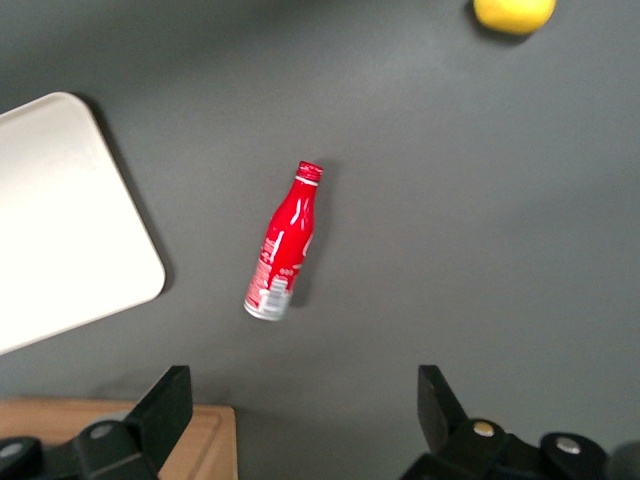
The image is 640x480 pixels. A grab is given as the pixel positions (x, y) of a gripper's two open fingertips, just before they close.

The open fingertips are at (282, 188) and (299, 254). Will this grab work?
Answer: No

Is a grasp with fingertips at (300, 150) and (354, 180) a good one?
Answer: No

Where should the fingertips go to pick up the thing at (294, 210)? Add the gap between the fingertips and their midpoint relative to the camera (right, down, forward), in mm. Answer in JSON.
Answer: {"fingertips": [[258, 229], [316, 249]], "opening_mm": 69, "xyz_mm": [-41, -1, 437]}

